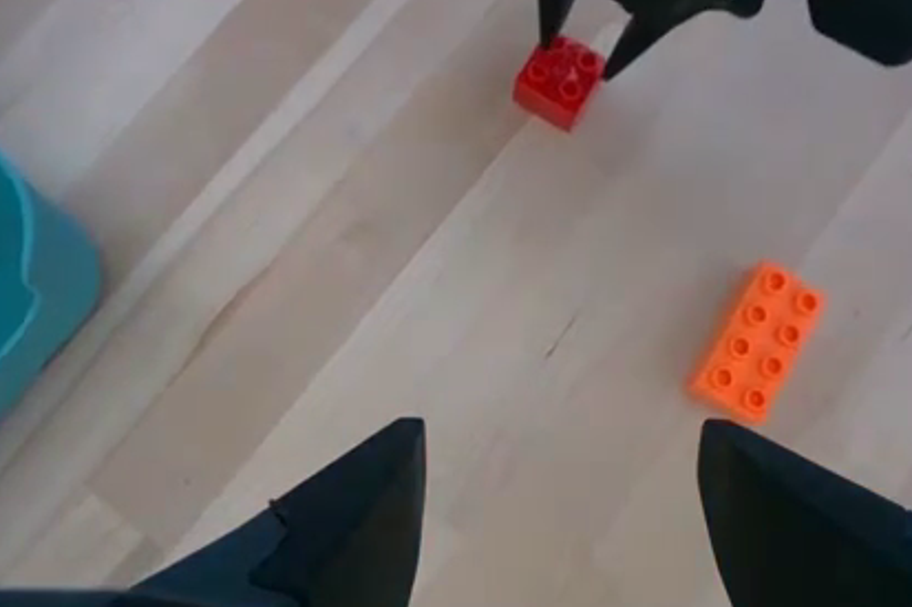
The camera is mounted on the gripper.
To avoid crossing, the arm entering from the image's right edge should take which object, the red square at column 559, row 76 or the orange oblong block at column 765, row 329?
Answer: the orange oblong block
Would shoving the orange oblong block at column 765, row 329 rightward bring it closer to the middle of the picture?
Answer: no
